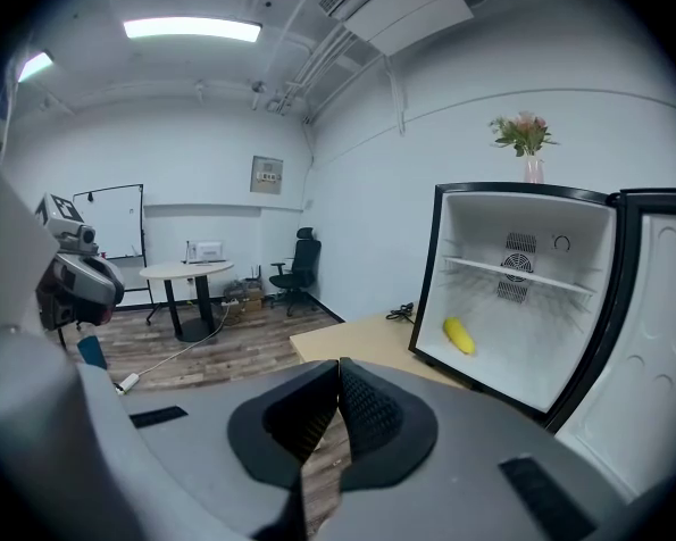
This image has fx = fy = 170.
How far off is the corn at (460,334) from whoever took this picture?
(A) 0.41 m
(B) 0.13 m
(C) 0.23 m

A

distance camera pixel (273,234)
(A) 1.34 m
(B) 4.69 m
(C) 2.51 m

C

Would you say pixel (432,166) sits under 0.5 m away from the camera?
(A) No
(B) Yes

A

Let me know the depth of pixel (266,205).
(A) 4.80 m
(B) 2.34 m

B

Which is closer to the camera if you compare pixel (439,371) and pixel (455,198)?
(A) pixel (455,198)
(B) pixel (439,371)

A

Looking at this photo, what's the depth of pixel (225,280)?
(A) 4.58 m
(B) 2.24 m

B

